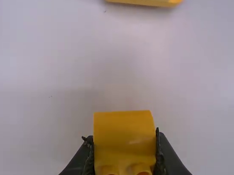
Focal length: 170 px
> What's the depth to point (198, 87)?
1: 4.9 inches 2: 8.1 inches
1
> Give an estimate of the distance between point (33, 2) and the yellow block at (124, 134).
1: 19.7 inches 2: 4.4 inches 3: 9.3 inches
2
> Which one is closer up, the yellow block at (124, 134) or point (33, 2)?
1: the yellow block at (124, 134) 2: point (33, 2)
1
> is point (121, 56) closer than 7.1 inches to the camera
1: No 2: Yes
2
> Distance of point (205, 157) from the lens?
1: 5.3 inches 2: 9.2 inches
1
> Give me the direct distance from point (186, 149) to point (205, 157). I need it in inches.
0.7 inches.
